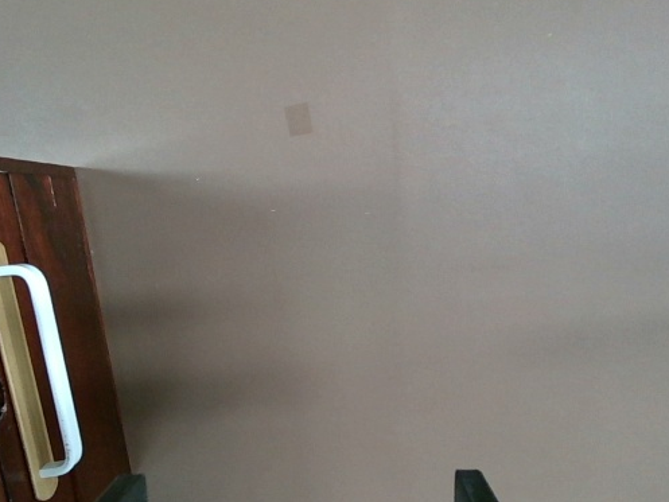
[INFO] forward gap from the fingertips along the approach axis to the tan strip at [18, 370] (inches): 9
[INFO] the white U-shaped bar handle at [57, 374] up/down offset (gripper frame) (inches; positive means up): -2
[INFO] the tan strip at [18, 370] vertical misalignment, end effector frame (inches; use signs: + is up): -2
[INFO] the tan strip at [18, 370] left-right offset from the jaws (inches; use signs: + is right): -9
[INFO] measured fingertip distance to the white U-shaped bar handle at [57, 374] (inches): 12
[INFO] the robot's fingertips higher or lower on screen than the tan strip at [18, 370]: lower
